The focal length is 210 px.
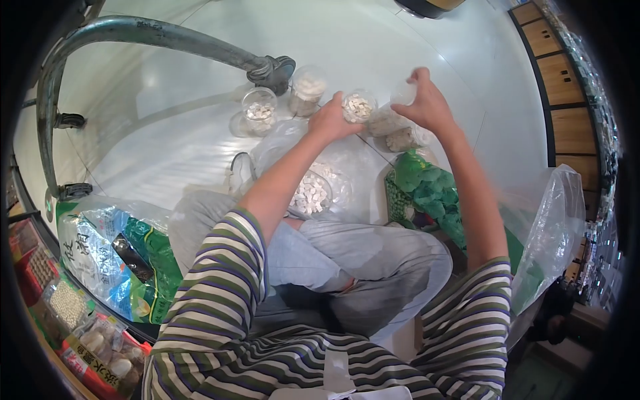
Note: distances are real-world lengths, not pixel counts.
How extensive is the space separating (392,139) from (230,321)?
1.814 feet

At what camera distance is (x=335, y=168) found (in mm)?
528

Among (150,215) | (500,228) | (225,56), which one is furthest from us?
(150,215)

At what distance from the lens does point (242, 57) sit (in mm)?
271

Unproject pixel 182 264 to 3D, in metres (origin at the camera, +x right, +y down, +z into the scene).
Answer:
(-0.240, 0.104, 0.292)

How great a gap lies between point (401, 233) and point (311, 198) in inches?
8.79

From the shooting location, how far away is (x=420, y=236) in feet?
1.342

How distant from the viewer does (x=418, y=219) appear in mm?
481

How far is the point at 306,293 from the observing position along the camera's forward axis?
1.646 ft

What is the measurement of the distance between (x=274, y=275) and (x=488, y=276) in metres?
0.362

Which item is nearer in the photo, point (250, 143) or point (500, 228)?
point (500, 228)

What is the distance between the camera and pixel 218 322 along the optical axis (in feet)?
0.546

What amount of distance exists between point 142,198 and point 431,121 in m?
0.789

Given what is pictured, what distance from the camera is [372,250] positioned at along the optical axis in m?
0.412

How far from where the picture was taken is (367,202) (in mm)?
564

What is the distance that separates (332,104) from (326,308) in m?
0.477

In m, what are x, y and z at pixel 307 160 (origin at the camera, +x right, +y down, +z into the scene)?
(-0.020, -0.076, 0.345)

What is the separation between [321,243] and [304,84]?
353 millimetres

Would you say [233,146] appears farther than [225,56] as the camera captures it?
Yes

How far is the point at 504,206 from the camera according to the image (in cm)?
29.3

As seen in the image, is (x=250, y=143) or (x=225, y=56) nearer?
(x=225, y=56)

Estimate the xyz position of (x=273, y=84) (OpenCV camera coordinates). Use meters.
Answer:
(-0.105, -0.278, 0.407)

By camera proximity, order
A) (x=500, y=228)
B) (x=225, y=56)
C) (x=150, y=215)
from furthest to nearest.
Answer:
(x=150, y=215) → (x=225, y=56) → (x=500, y=228)
